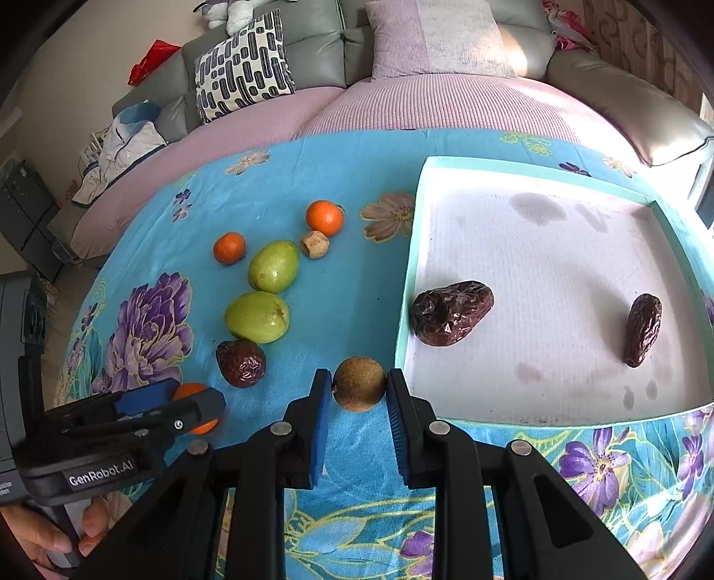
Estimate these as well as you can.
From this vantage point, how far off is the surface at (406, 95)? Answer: The depth is 42.0 cm.
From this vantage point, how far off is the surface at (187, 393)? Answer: The depth is 16.0 cm.
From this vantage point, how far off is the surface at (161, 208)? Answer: The depth is 39.1 cm.
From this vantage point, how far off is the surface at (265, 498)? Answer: The depth is 5.1 cm.
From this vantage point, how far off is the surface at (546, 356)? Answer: The depth is 14.4 cm.
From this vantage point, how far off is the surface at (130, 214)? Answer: The depth is 63.5 cm.
